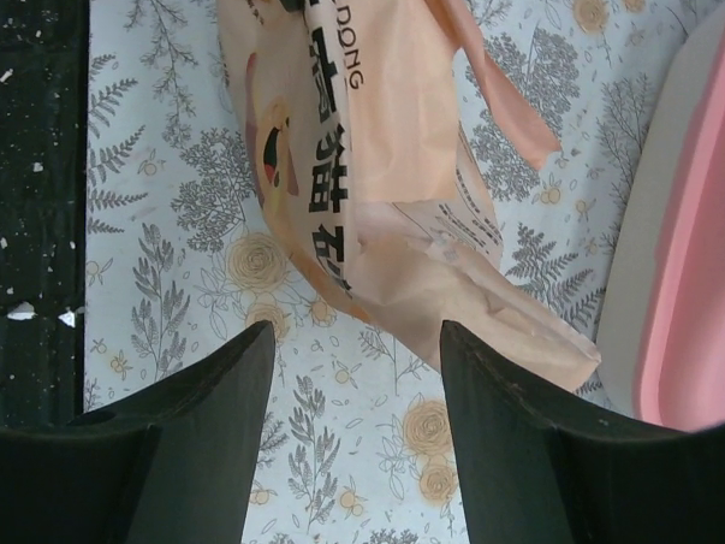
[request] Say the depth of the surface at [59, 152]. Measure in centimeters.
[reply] roughly 29.6 centimeters
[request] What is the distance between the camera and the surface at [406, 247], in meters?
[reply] roughly 0.165 meters
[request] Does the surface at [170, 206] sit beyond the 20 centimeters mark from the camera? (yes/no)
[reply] yes
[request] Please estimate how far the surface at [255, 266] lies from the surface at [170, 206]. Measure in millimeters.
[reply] roughly 67 millimeters
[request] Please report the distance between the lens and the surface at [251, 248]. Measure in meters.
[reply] roughly 0.317 meters
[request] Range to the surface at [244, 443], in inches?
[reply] roughly 4.4 inches
